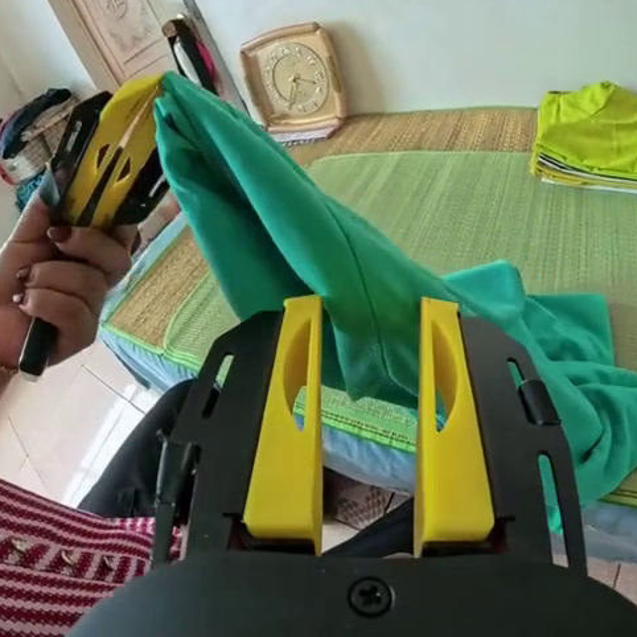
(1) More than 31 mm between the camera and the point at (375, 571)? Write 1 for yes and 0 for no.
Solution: 1
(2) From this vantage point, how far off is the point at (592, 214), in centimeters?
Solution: 53.6
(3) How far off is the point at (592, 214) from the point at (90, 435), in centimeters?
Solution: 199.4
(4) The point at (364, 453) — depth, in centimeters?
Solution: 50.9
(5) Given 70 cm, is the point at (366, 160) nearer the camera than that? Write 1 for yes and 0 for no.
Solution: 0
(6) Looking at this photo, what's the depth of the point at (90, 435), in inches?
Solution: 59.9
